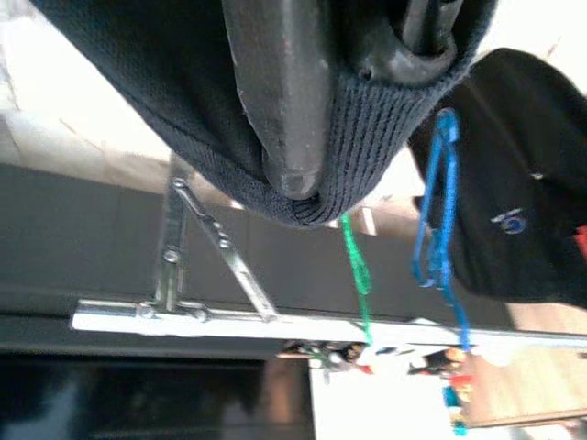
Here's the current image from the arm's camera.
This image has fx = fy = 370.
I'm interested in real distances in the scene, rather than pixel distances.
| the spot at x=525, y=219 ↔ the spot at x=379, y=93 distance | 769 mm. |
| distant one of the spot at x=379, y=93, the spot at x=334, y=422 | The spot at x=334, y=422. |
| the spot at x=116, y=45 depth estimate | 83 mm. |
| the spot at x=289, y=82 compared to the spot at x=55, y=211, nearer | The spot at x=289, y=82. |
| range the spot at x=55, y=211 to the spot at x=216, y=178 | 980 mm. |
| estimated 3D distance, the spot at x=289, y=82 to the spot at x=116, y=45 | 45 mm. |
